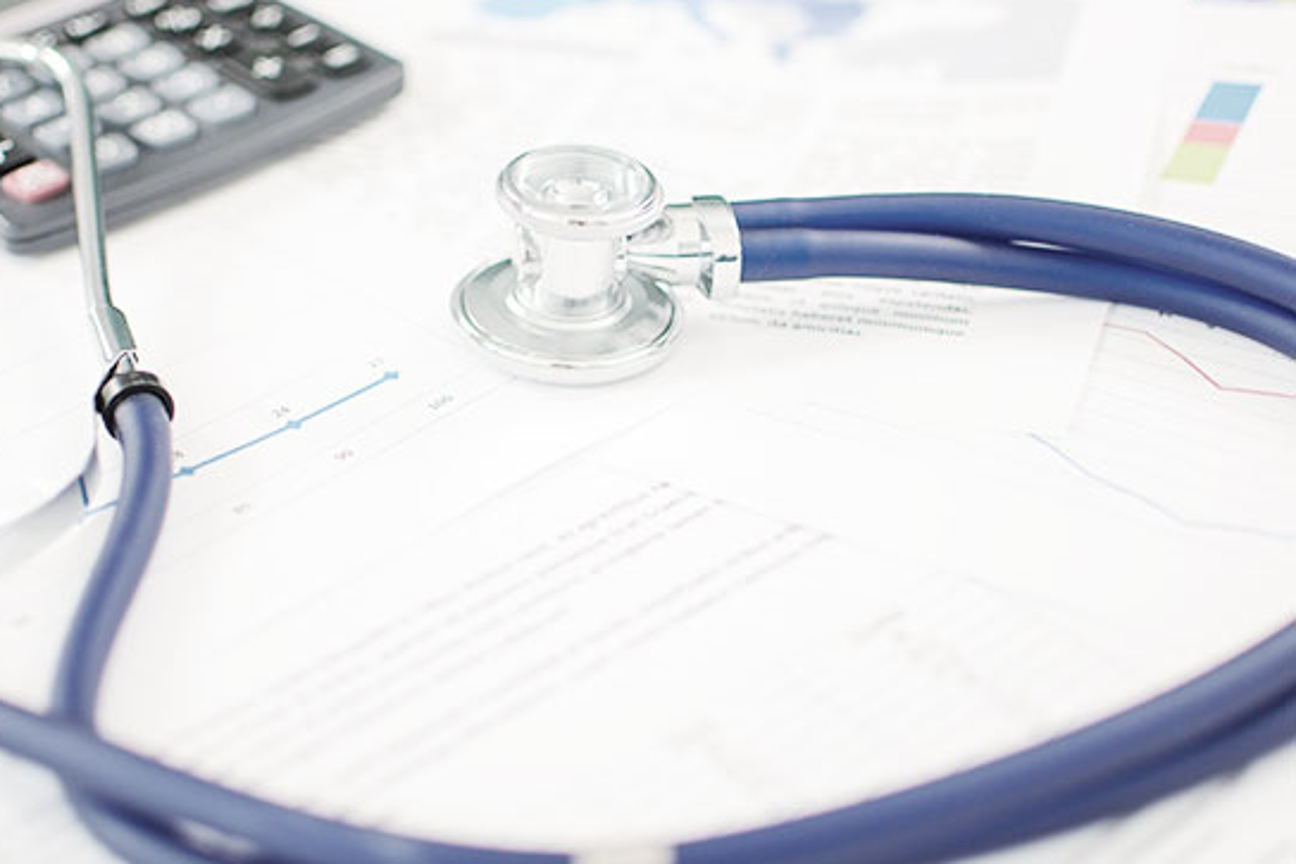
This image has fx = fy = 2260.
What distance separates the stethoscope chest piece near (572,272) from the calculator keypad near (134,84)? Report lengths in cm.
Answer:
13.1 cm
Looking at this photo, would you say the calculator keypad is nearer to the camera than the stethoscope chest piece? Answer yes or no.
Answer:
no
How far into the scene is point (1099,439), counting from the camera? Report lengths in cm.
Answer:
41.5 cm
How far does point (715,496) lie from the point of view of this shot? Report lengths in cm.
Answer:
40.4 cm
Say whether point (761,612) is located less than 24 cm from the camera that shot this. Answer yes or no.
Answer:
no
